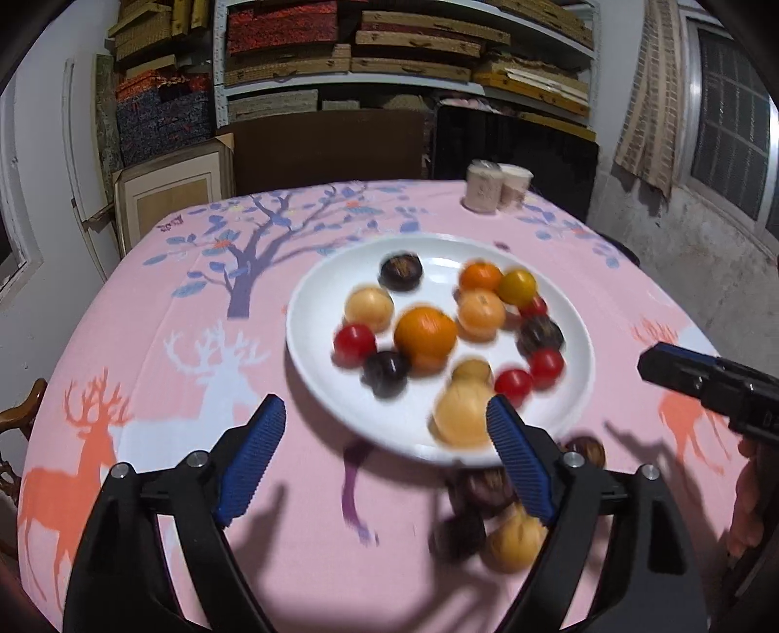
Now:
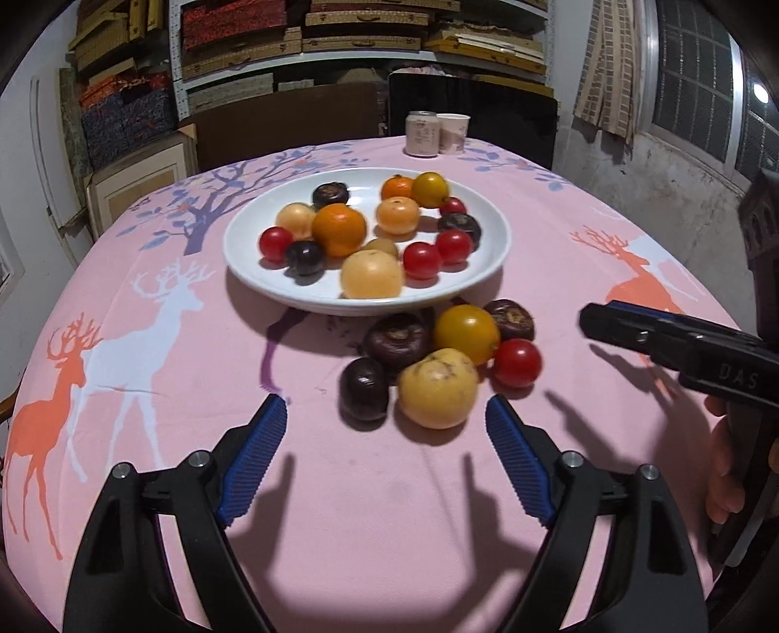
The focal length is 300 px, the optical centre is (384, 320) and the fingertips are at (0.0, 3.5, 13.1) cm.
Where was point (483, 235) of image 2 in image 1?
[566, 349]
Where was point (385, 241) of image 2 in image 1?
[476, 357]
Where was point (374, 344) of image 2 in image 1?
[470, 490]
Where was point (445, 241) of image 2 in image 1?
[538, 364]
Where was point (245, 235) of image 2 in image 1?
[308, 319]
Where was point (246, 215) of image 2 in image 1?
[308, 291]
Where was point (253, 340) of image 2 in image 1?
[328, 459]
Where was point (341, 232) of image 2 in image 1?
[431, 345]
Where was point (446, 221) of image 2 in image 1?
[532, 330]
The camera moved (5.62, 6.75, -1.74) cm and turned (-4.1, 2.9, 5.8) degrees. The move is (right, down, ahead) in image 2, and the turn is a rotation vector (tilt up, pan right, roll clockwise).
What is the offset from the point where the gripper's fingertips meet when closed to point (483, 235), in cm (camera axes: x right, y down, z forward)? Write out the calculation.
In image 1: (566, 349)
Lens distortion: too large to triangulate
Depth by eye ≈ 26.2 cm
Right of the camera ≈ 9.2 cm
Down from the camera ≈ -8.0 cm
From the fingertips = (right, down, depth) − fingertips = (9.2, -8.0, 26.2) − (0.0, 3.5, 13.1) = (9.2, -11.5, 13.1) cm
Would the fingertips close on that exact spot? no
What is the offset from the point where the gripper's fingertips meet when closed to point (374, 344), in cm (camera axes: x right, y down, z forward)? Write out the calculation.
In image 1: (470, 490)
Lens distortion: too large to triangulate
Depth by eye ≈ 17.1 cm
Right of the camera = (x − centre x) × depth / focal length = (374 − 384) × 17.1 / 300 = -0.6 cm
Down from the camera = (y − centre y) × depth / focal length = (344 − 320) × 17.1 / 300 = 1.4 cm
From the fingertips = (right, down, depth) − fingertips = (-0.6, 1.4, 17.1) − (0.0, 3.5, 13.1) = (-0.6, -2.1, 4.0) cm
Would the fingertips close on that exact spot? no
